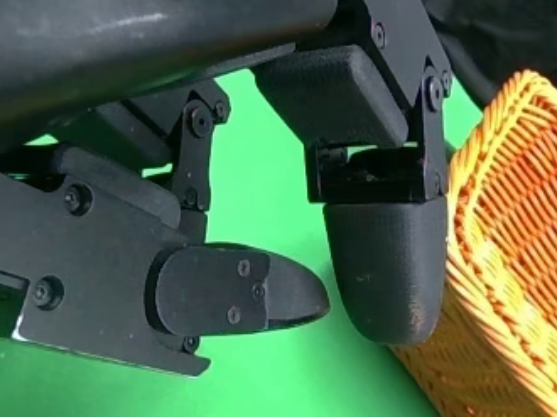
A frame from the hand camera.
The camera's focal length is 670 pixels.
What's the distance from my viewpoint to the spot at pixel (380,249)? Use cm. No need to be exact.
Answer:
Maybe 13 cm.
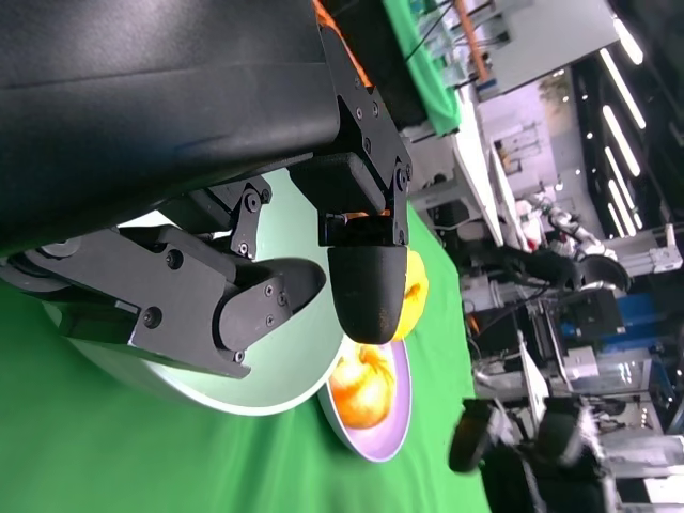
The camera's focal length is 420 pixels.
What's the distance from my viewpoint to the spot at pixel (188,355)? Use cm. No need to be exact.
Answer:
Maybe 9 cm.
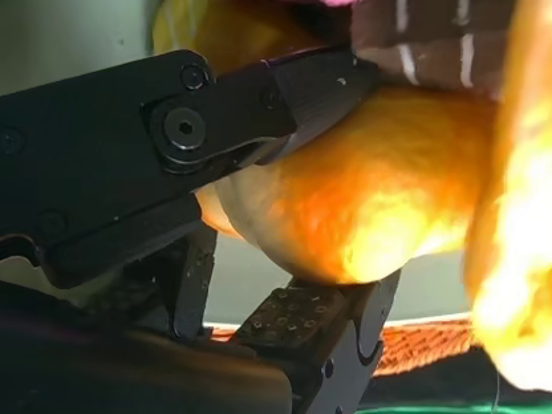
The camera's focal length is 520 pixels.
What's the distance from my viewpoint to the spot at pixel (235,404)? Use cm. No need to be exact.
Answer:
Maybe 7 cm.
